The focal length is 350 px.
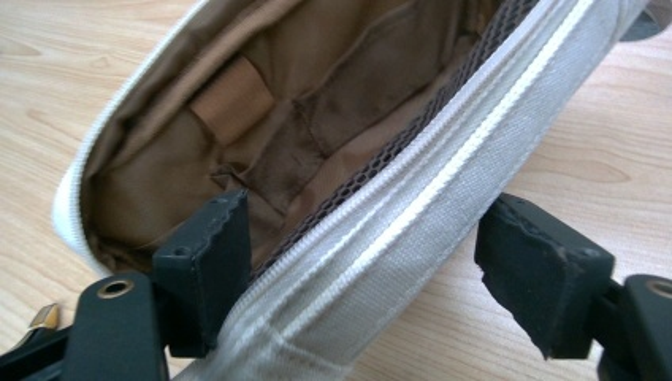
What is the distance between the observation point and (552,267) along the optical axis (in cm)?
6.7

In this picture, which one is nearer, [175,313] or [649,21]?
[175,313]

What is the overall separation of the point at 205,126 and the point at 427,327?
127 mm

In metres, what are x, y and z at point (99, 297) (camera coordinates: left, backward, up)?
(0.042, -0.061, -0.019)

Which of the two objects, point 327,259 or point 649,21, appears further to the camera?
point 649,21

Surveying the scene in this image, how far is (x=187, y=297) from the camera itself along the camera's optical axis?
6.4 centimetres

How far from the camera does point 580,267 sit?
62 millimetres

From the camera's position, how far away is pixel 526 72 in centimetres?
7.3

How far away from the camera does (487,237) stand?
8.9 cm

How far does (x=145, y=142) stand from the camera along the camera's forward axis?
0.108 metres

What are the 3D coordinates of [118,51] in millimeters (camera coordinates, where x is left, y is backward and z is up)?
(178, -280, 113)

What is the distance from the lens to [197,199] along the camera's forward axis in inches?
4.75

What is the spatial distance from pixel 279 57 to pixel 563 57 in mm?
89

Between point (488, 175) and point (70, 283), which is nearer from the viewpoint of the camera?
point (488, 175)

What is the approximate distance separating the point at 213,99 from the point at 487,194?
0.089m

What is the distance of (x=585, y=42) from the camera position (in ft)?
0.264

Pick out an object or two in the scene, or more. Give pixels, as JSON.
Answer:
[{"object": "pouch", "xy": [317, 119]}]
